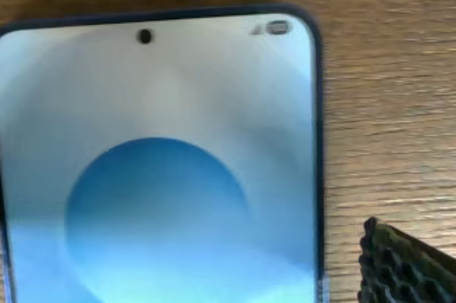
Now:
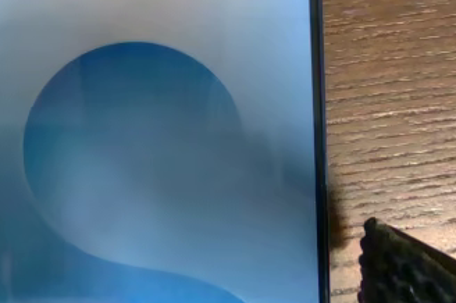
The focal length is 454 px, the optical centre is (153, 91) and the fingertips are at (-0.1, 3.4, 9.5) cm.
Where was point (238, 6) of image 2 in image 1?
[249, 111]
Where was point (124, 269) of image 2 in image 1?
out of view
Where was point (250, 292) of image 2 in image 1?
out of view
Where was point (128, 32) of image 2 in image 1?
[155, 129]
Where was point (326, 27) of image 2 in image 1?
[336, 124]
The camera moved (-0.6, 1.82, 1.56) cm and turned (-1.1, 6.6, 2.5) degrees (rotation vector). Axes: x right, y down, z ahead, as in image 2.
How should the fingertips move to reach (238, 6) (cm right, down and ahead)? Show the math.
Same point in image 1: (249, 111)
Lens distortion: small
Corrected for the turn = (249, 111) rotated by (1.1, -6.6, -2.5) degrees = (196, 99)
Parallax in y = 99 - 6 = 93 px
Pixels from centre = 99 - 91 = 8 px
Depth = (focal length * move down - pixels from centre * move ahead) / parallax = (454 * 1.82 - 8 * 1.56) / 93 = (826.28 - 12.48) / 93 = 813.8 / 93 = 8.8 cm
Right of the camera = (x - centre x) * depth / focal length = (238 - 153) * 8.8 / 454 = 1.6 cm
Down from the camera = (y - centre y) * depth / focal length = (6 - 91) * 8.8 / 454 = -1.6 cm
From the fingertips = (right, down, depth) - fingertips = (1.6, -1.6, 8.8) - (-0.1, 3.4, 9.5) = (1.7, -5.0, -0.7) cm
Between the fingers? no
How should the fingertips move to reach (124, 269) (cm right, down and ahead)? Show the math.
Same point in image 1: out of view, so can't triangulate
Depth by eye ~ 9.4 cm
Right of the camera = (x - centre x) * depth / focal length = (124 - 153) * 9.4 / 454 = -0.6 cm
Down from the camera = (y - centre y) * depth / focal length = (269 - 91) * 9.4 / 454 = 3.7 cm
From the fingertips = (right, down, depth) - fingertips = (-0.6, 3.7, 9.4) - (-0.1, 3.4, 9.5) = (-0.5, 0.3, -0.1) cm
Between the fingers? yes
